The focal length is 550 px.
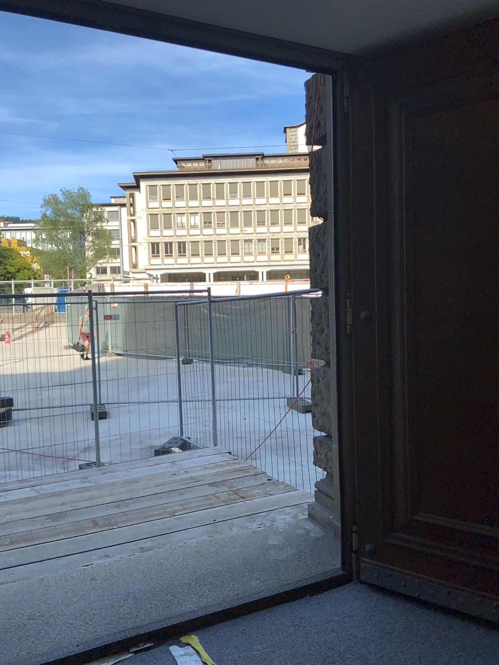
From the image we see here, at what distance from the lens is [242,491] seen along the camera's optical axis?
4621mm

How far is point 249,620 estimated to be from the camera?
2.78m

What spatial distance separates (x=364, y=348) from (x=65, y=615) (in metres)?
2.05

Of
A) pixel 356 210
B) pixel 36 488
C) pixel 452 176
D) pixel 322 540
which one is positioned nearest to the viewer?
pixel 452 176

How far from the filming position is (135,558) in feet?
11.2

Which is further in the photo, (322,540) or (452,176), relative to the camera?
(322,540)

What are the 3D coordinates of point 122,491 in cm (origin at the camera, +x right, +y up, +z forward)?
(-107, -140, 468)

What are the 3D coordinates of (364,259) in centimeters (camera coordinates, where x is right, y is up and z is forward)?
(62, 35, 298)

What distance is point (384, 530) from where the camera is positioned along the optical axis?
2.99m

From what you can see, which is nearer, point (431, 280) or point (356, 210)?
point (431, 280)

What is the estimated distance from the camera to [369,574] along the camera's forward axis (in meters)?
3.05

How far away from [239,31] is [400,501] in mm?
2498

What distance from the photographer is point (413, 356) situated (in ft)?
9.29

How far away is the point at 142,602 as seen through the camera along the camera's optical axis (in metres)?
2.87

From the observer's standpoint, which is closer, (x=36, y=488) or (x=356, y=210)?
(x=356, y=210)

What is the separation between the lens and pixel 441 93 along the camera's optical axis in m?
2.68

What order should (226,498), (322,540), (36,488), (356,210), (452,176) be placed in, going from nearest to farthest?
1. (452,176)
2. (356,210)
3. (322,540)
4. (226,498)
5. (36,488)

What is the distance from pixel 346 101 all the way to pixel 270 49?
1.60 feet

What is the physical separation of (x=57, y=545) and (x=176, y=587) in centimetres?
109

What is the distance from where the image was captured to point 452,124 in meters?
2.65

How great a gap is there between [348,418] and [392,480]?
0.40m

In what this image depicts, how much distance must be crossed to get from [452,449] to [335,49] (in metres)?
2.17

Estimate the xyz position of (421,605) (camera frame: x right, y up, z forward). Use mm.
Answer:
(889, -1442, 2857)
